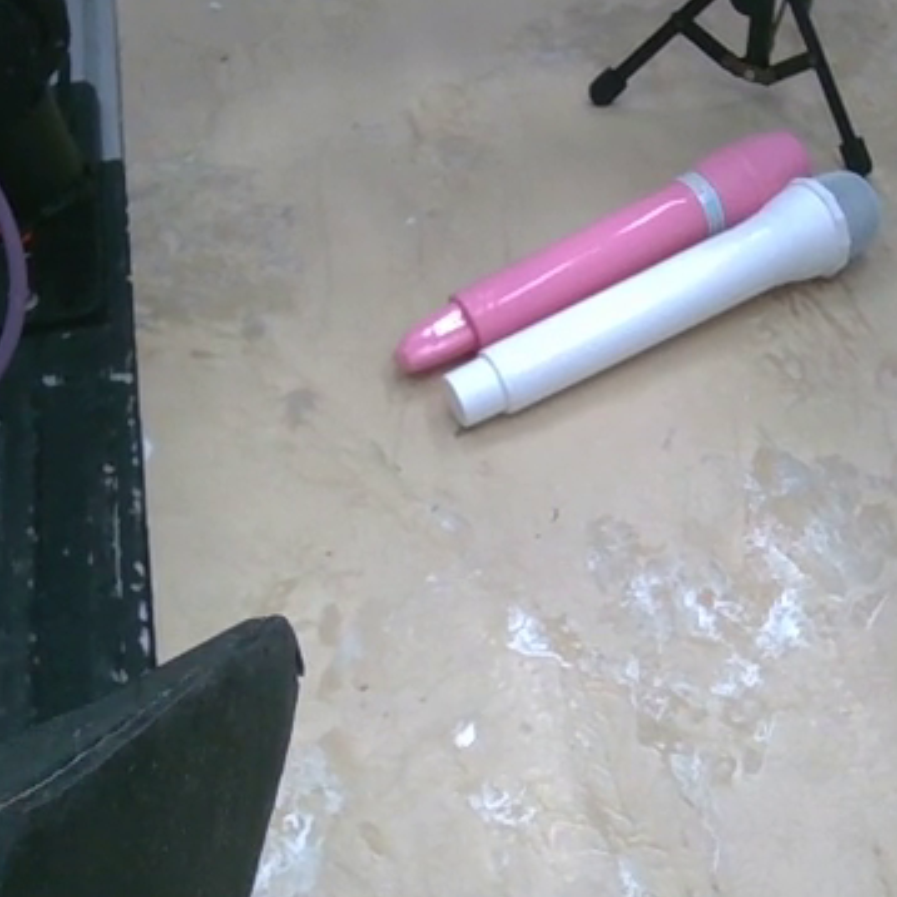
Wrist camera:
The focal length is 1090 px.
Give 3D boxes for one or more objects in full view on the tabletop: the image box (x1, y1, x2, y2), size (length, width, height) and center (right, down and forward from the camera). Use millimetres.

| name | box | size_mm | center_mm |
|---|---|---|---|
| white microphone | [446, 170, 879, 428] | [225, 36, 46] | [102, -67, 501] |
| pink microphone | [396, 133, 812, 376] | [227, 31, 41] | [80, -89, 524] |

